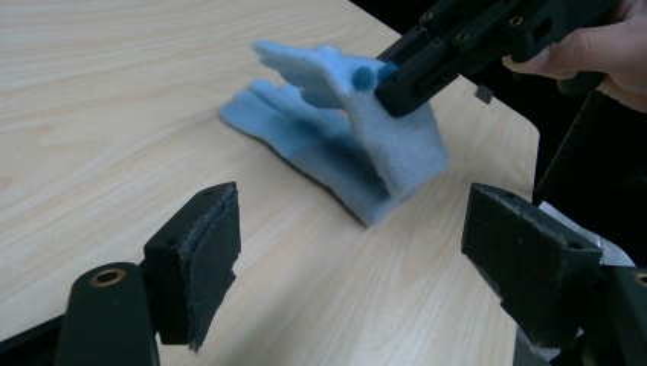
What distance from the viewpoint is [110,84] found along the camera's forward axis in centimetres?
19.6

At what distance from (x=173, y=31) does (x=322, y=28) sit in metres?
0.173

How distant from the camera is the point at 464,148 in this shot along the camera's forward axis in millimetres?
307

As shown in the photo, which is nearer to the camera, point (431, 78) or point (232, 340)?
point (232, 340)

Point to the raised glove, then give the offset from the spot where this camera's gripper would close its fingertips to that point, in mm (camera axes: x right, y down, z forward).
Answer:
[395, 144], offset (27, -26, 57)

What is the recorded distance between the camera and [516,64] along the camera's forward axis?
158mm

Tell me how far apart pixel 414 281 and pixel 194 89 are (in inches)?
7.28

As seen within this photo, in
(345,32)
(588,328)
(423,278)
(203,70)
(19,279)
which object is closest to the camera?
(588,328)

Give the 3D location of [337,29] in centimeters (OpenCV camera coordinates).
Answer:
(1.9, -17.9, 38.6)

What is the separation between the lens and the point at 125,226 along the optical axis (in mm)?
144

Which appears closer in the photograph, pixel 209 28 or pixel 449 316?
pixel 449 316

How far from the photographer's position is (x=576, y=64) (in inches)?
6.53

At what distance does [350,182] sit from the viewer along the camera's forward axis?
19.4cm

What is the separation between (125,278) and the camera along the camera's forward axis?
63mm

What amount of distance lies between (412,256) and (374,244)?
25 mm

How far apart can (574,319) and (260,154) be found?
0.169m

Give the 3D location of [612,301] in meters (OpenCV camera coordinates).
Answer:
(0.054, 0.022, 0.060)

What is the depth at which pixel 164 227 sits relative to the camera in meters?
0.071
